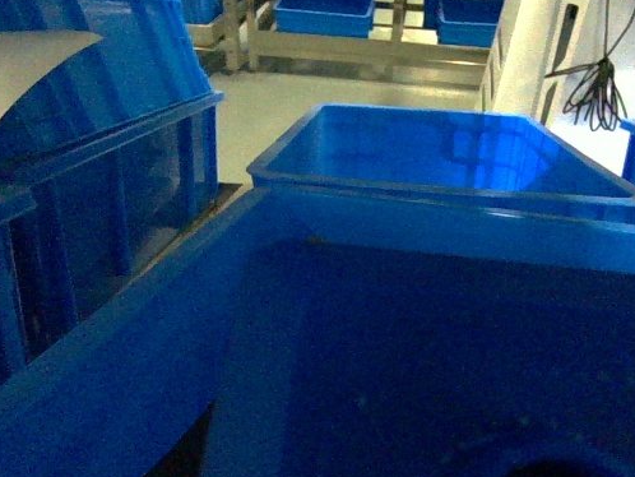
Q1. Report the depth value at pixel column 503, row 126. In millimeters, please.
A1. Approximately 750 mm

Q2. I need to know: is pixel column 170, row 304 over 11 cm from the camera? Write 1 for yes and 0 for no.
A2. 1

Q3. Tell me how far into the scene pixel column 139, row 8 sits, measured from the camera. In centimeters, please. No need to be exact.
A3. Approximately 63 cm

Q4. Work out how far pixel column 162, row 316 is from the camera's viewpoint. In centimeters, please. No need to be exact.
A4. Approximately 25 cm

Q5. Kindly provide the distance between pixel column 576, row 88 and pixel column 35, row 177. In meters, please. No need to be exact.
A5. Approximately 0.90 m

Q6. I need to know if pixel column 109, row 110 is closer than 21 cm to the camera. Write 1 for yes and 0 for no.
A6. 0

